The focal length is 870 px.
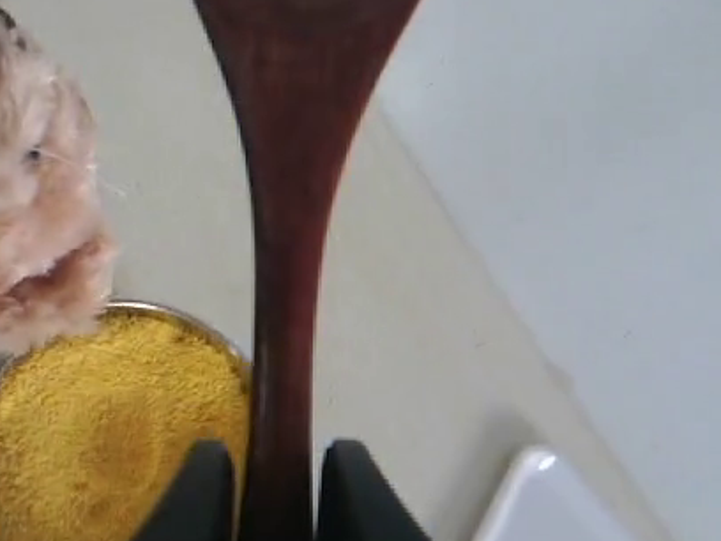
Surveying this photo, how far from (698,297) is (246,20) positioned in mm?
498

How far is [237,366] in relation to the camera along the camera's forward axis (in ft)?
1.267

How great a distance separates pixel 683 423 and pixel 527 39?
0.269 meters

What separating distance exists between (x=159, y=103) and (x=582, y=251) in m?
0.284

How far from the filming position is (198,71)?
0.521 m

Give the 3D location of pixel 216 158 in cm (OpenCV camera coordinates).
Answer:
(-8.4, -6.6, 50.5)

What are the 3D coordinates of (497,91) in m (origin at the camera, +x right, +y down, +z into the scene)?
(0.086, -0.113, 0.562)

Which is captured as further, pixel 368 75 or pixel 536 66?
pixel 536 66

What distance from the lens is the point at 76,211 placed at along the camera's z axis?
0.895ft

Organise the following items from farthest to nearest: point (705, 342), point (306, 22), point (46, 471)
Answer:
1. point (705, 342)
2. point (46, 471)
3. point (306, 22)

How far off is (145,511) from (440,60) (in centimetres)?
35.4

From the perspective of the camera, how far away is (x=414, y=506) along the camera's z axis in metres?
0.503

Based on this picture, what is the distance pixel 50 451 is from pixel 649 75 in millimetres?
372

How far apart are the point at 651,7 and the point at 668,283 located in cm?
16.6

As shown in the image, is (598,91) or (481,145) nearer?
(598,91)

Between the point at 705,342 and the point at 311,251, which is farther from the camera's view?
the point at 705,342

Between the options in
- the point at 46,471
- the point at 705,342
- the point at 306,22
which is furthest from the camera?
the point at 705,342

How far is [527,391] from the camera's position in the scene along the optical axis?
23.87 inches

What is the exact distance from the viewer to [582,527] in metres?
0.586

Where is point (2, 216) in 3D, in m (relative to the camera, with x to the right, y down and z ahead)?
(-0.105, -0.016, 0.249)

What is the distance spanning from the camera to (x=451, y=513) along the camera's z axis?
0.518 m

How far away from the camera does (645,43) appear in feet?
1.623

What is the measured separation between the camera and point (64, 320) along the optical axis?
0.942 feet
